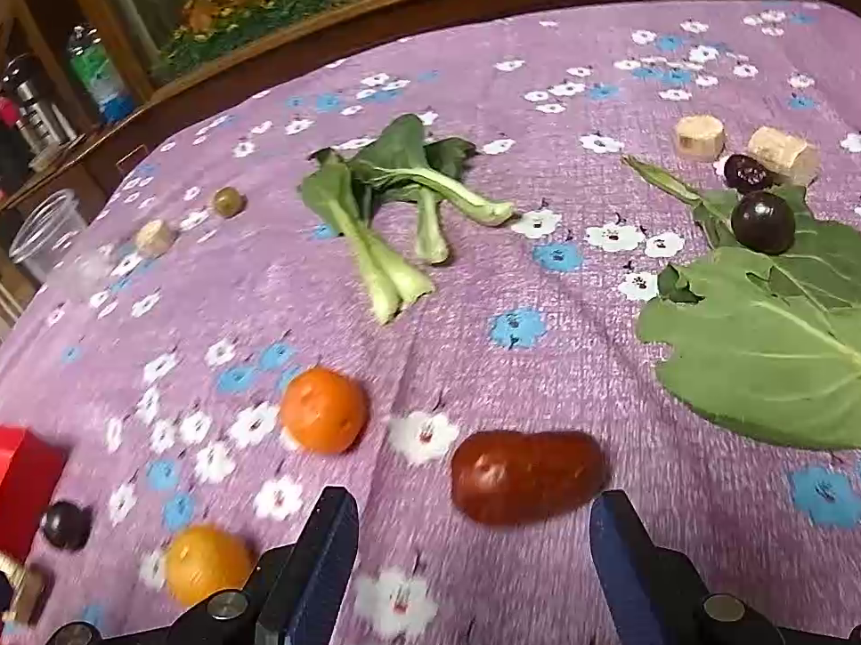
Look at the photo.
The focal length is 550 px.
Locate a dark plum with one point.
[762, 222]
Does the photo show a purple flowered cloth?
Yep
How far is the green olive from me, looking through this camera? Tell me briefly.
Roughly 378 mm.
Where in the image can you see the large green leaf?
[791, 341]
